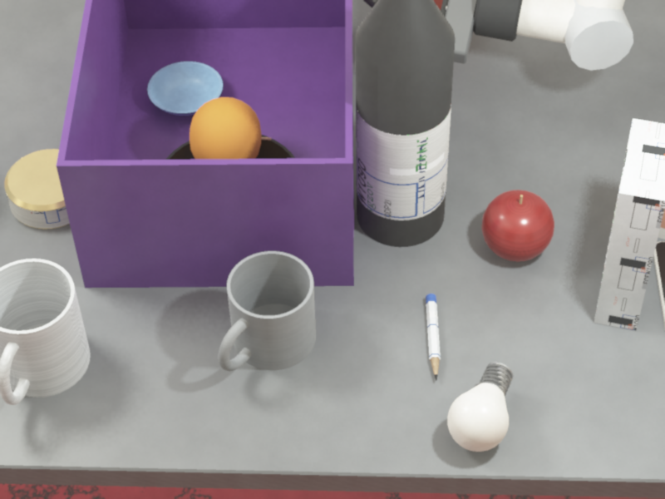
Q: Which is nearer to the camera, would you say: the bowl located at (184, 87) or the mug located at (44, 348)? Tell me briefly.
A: The mug, I think.
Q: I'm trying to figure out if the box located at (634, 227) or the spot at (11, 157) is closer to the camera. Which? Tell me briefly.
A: The nearer one is the box located at (634, 227).
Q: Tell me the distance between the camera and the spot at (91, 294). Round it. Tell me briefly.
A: 1.4 meters.
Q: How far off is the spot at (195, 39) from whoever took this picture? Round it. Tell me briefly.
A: I'd estimate 1.6 meters.
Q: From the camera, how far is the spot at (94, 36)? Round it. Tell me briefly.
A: About 1.4 meters.
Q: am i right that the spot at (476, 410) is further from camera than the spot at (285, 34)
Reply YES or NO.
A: NO
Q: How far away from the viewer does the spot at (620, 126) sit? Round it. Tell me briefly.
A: 1.5 meters from the camera.
